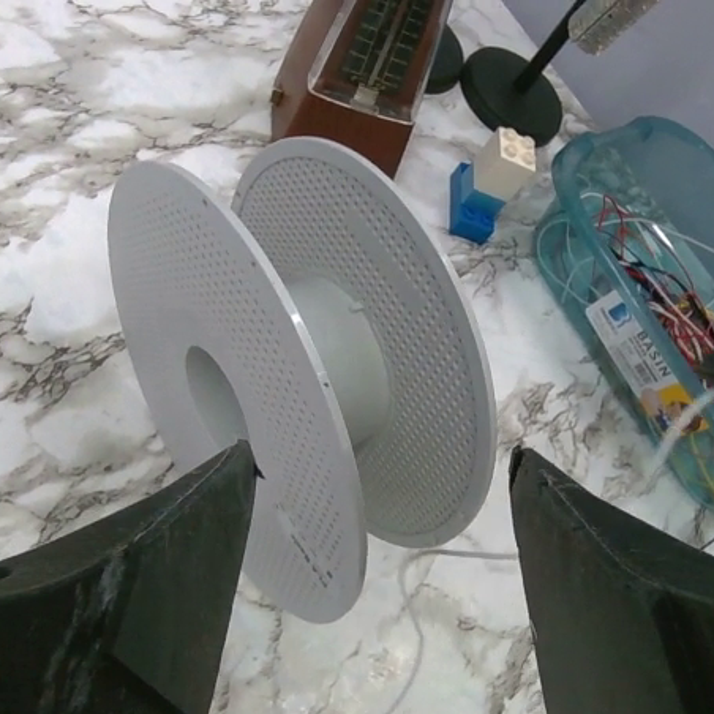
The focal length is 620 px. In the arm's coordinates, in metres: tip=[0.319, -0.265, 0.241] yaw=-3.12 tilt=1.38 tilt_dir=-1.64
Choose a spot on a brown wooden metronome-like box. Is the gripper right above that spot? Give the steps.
Brown wooden metronome-like box: at (351, 78)
Spot straight below the gripper: (211, 599)
Error right in the picture ≈ 0.026 m
Error up in the picture ≈ 0.317 m
Picture right, in the arm's axes = (cos(yaw), sin(yaw)) = (cos(-3.12), sin(-3.12)) = (-1.000, -0.022)
Picture up, in the arm's axes = (-sin(yaw), cos(yaw)) = (0.022, -1.000)
Move = error right * picture right + error up * picture up = 0.026 * (-1.000, -0.022) + 0.317 * (0.022, -1.000) = (-0.019, -0.318) m
Goal = tip + move = (0.319, -0.265) + (-0.019, -0.318) = (0.300, -0.583) m
Distance to move = sqrt((-0.019)^2 + (-0.318)^2) = 0.319 m
Lined up (within 0.02 m)? 0.319 >= 0.02, so no
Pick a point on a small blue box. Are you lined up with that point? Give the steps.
Small blue box: at (471, 225)
Spot straight below the gripper: (211, 599)
Error right in the picture ≈ 0.157 m
Error up in the picture ≈ 0.298 m
Picture right, in the arm's axes = (cos(yaw), sin(yaw)) = (cos(-3.12), sin(-3.12)) = (-1.000, -0.022)
Picture up, in the arm's axes = (-sin(yaw), cos(yaw)) = (0.022, -1.000)
Move = error right * picture right + error up * picture up = 0.157 * (-1.000, -0.022) + 0.298 * (0.022, -1.000) = (-0.150, -0.301) m
Goal = tip + move = (0.319, -0.265) + (-0.150, -0.301) = (0.169, -0.566) m
Distance to move = sqrt((-0.150)^2 + (-0.301)^2) = 0.336 m
Lined up (within 0.02 m)? 0.336 >= 0.02, so no
